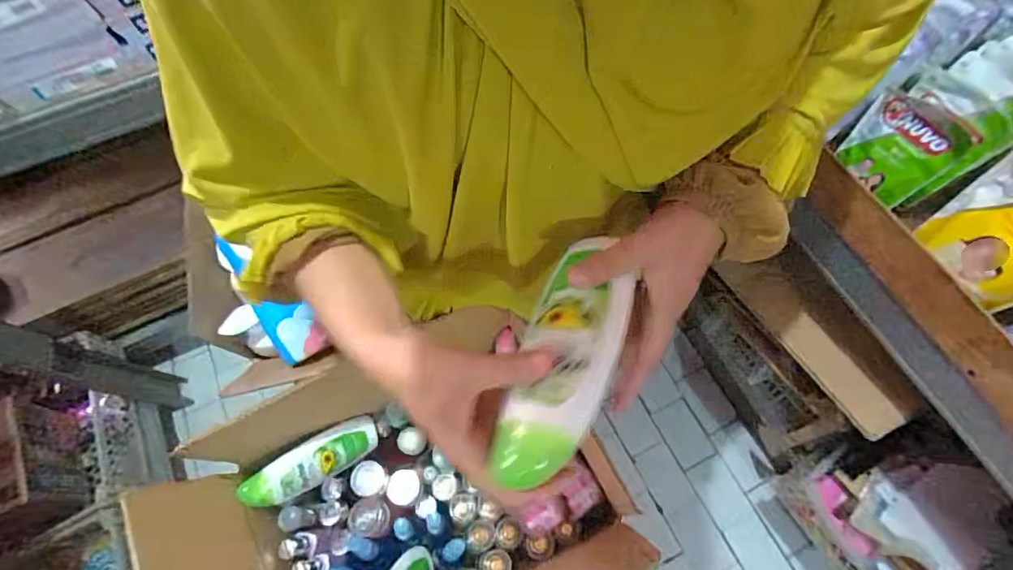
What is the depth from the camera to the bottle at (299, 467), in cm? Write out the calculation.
Opposite edges: (242, 503), (376, 425)
True size parallel to the image plane ~ 19.9 cm
Size in the image = sqrt((376 - 242)**2 + (503 - 425)**2) = 155 px
Focal length ~ 490 px
Depth = focal length * true size / size in the image = 490 * 19.9 / 155 = 62.9 cm
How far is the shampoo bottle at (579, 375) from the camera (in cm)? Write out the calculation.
Opposite edges: (606, 236), (521, 491)
True size parallel to the image plane ~ 16.6 cm
Size in the image = sqrt((606 - 521)**2 + (491 - 236)**2) = 269 px
Depth = focal length * true size / size in the image = 490 * 16.6 / 269 = 30.2 cm
